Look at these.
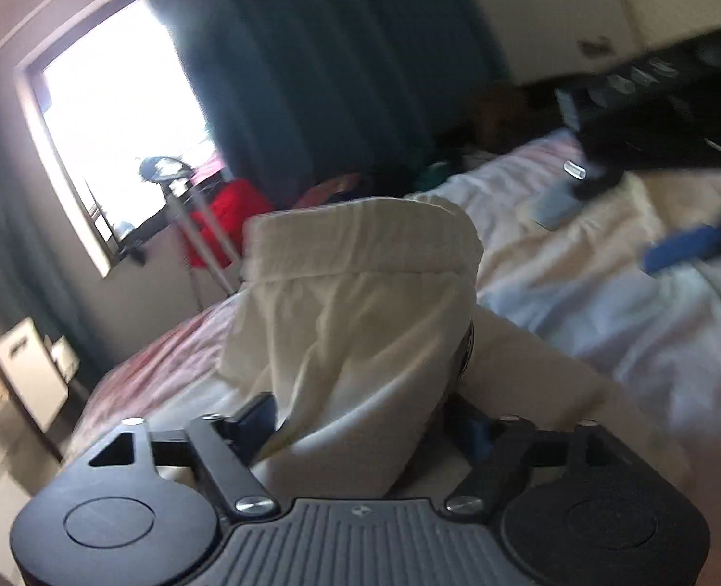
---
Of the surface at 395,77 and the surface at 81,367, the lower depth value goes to the surface at 81,367.
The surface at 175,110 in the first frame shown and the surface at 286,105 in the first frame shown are 0.66 m apart.
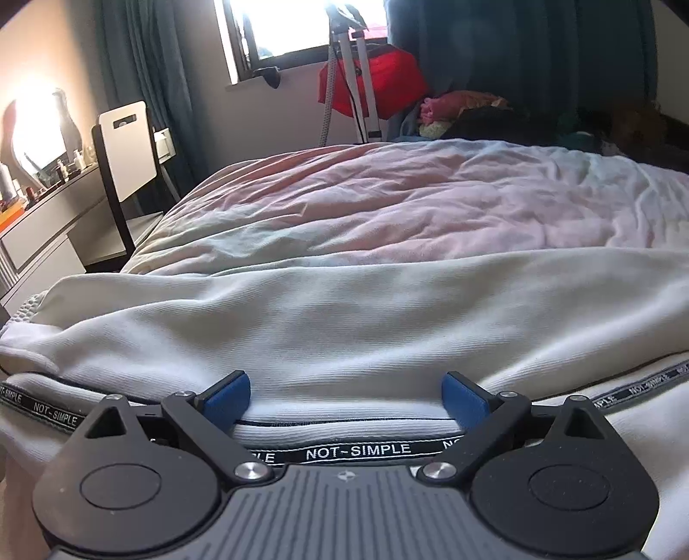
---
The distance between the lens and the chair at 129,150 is 0.93 m.
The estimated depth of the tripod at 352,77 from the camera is 0.82 m.
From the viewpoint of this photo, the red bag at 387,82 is 0.97 m away.
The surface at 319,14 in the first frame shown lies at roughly 1.24 m from the camera.
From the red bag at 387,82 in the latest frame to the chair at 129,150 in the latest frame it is 1.01 m.
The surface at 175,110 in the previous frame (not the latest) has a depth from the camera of 1.48 m.
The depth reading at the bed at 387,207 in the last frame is 0.33 m.
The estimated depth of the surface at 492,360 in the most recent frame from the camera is 0.15 m.
